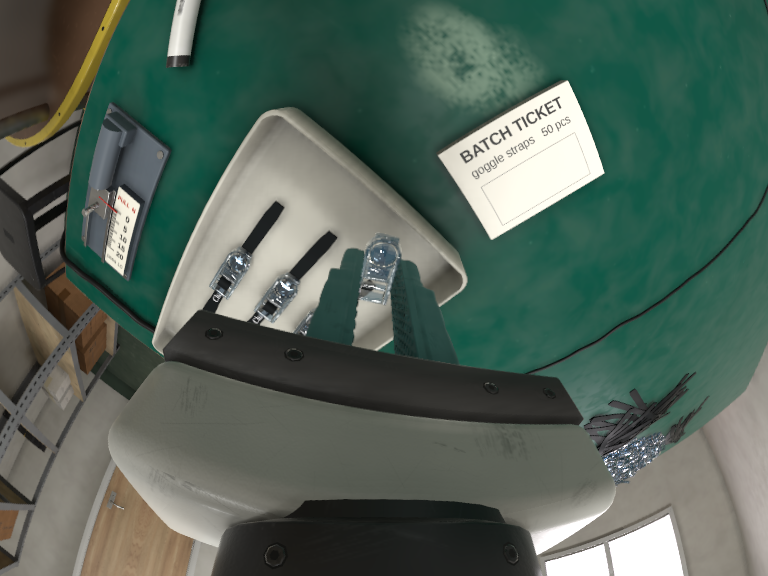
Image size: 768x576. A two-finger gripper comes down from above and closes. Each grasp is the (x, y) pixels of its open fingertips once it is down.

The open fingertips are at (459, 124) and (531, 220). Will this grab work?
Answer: Yes

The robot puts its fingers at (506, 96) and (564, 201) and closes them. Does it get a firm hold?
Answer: Yes

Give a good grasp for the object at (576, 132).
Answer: [[495, 102], [550, 209]]

